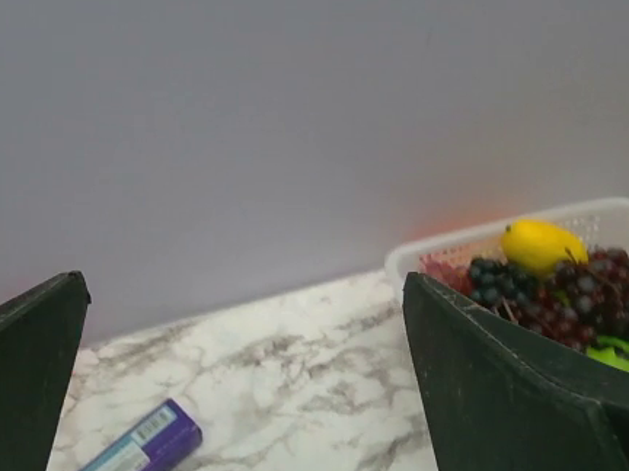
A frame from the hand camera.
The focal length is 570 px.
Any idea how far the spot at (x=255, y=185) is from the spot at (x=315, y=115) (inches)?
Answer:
4.0
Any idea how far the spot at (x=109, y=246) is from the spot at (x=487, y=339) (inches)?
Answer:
22.8
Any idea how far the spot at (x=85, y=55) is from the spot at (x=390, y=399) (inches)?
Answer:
18.7
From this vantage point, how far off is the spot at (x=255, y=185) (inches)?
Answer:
25.0
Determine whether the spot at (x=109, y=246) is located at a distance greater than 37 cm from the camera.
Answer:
yes
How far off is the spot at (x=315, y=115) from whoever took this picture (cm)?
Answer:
60.1
